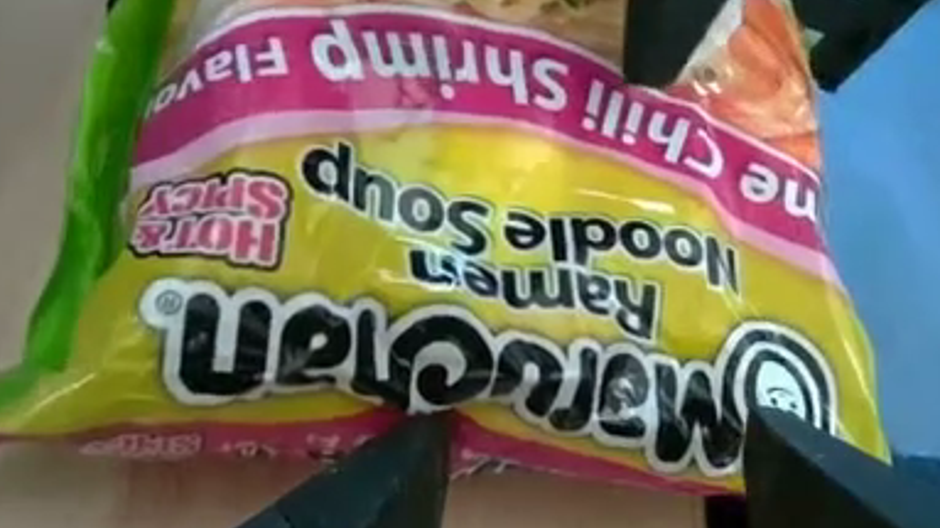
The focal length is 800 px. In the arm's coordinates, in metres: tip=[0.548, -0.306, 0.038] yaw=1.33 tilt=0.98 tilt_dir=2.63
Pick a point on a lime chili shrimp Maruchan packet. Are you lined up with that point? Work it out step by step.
Lime chili shrimp Maruchan packet: at (465, 266)
Going straight down, the gripper lands at: (582, 443)
Error right in the image ≈ -0.020 m
Error up in the image ≈ 0.020 m
Image right, in the arm's axes = (cos(yaw), sin(yaw)) = (cos(1.33), sin(1.33)) = (0.238, 0.971)
Image up, in the arm's axes = (-sin(yaw), cos(yaw)) = (-0.971, 0.238)
Move = error right * image right + error up * image up = -0.020 * (0.238, 0.971) + 0.020 * (-0.971, 0.238) = (-0.024, -0.015) m
Target = tip + move = (0.548, -0.306) + (-0.024, -0.015) = (0.524, -0.321) m
Length of the move = sqrt((-0.024)^2 + (-0.015)^2) = 0.028 m
Lined up (within 0.02 m)? 0.028 >= 0.02, so no
